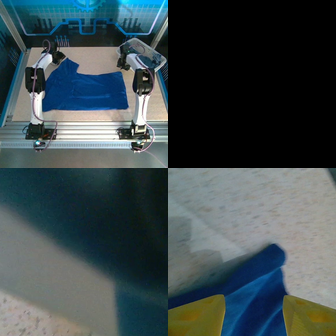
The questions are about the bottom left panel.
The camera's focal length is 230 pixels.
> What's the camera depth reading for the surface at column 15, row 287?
138 millimeters
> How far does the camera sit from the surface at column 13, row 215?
136 millimeters
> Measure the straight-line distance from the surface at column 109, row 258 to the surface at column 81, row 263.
17 millimeters
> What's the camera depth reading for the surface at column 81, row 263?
134 millimeters
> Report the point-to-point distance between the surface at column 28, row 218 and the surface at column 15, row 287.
42 millimeters
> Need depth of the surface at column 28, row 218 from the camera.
136 millimeters
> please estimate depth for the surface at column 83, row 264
134 millimeters
